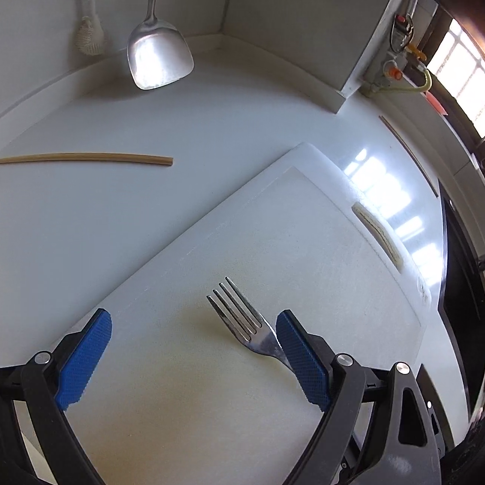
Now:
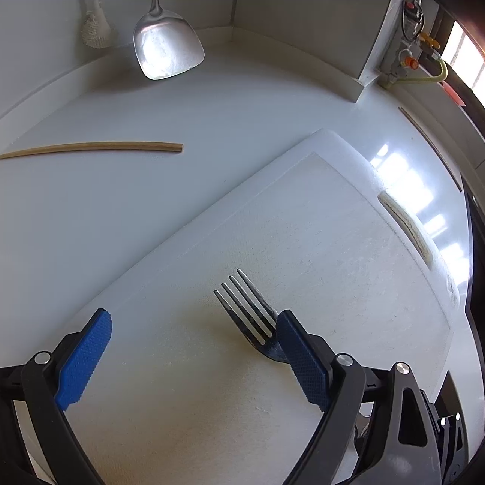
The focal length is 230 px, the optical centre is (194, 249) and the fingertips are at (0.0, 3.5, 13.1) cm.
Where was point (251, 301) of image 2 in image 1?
[238, 304]
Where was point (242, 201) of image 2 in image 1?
[229, 213]
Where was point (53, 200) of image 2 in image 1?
[48, 209]
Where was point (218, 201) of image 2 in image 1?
[207, 214]
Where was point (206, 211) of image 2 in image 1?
[197, 223]
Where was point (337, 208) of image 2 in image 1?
[313, 218]
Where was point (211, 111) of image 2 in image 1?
[199, 123]
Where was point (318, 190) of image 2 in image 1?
[296, 202]
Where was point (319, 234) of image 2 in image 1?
[297, 243]
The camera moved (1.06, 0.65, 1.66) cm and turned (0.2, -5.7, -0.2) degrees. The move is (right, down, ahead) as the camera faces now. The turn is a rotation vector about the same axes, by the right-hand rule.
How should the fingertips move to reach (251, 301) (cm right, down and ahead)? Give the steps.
Match in image 1: (238, 304)
Lens distortion: small
With the camera's turn undone = (238, 304) rotated by (-0.2, 5.7, 0.2) degrees = (262, 306)
Shift in x = 262 - 251 = 11 px
Pixels from centre = 262 - 194 = 68 px
Depth = (focal length × move right - pixels from centre × move ahead) / shift = (230 × 1.06 - 68 × 1.66) / 11 = (243.8 - 112.88) / 11 = 130.92 / 11 = 11.9 cm
Right of the camera ≈ 3.1 cm
Down from the camera ≈ 2.8 cm
From the fingertips = (right, down, depth) - fingertips = (3.1, 2.8, 11.9) - (0.0, 3.5, 13.1) = (3.1, -0.7, -1.2) cm
Would closing now pinch that exact spot? maybe
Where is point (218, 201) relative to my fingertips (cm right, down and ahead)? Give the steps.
Match in image 1: (207, 214)
Lens distortion: small
With the camera's turn undone = (207, 214) rotated by (-0.2, 5.7, 0.2) degrees = (230, 215)
Shift in y = 215 - 201 = 14 px
Pixels from centre = 215 - 249 = -34 px
Depth = (focal length × move down - pixels from centre × move ahead) / shift = (230 × 0.65 - (-34) × 1.66) / 14 = (149.5 - (-56.44)) / 14 = 205.94 / 14 = 14.7 cm
Right of the camera = (x - centre x) × depth / focal length = (218 - 194) × 14.7 / 230 = 1.5 cm
Down from the camera = (y - centre y) × depth / focal length = (201 - 249) × 14.7 / 230 = -3.1 cm
From the fingertips = (right, down, depth) - fingertips = (1.5, -3.1, 14.7) - (0.0, 3.5, 13.1) = (1.5, -6.6, 1.6) cm
Would closing now pinch that exact spot? no
